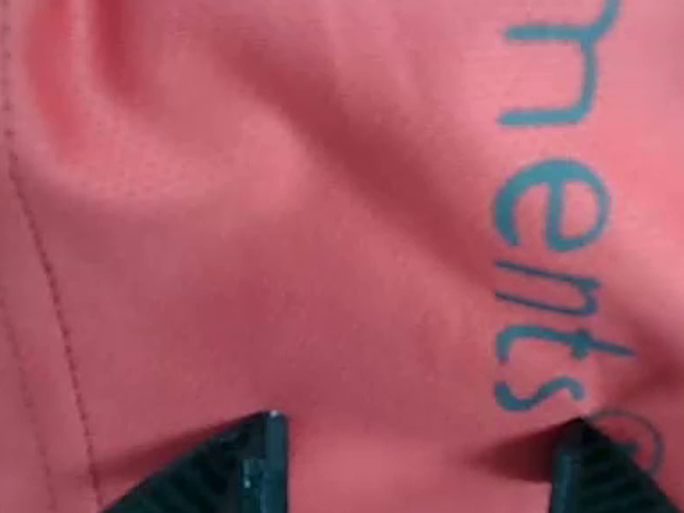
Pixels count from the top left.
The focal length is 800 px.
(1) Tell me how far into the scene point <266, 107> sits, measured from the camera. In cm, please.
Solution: 10.5 cm
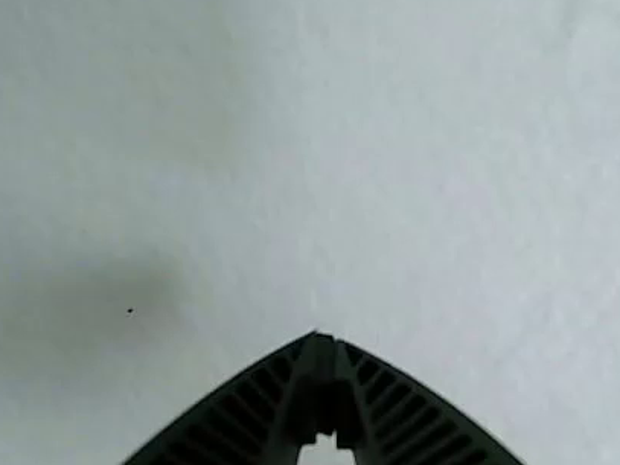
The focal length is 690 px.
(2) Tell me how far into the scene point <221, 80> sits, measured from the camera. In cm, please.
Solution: 15.1 cm
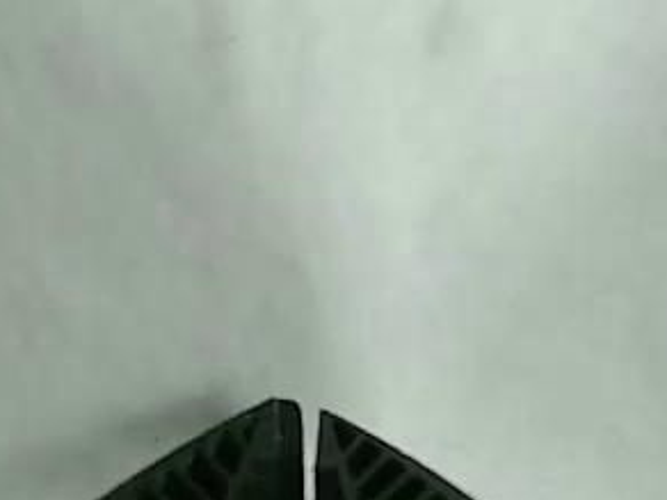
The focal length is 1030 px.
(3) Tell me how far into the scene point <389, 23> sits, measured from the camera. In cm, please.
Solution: 12.5 cm
